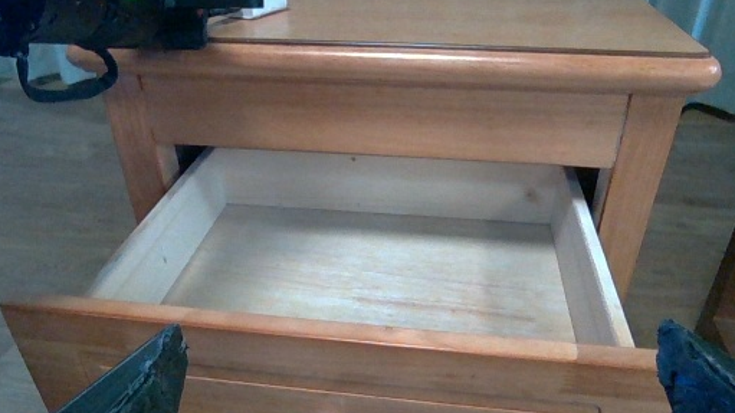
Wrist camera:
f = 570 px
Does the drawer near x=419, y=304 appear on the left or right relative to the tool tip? right
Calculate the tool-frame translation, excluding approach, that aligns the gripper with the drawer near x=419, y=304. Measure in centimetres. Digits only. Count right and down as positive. (3.6, 23.3)
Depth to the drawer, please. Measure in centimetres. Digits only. 47.1
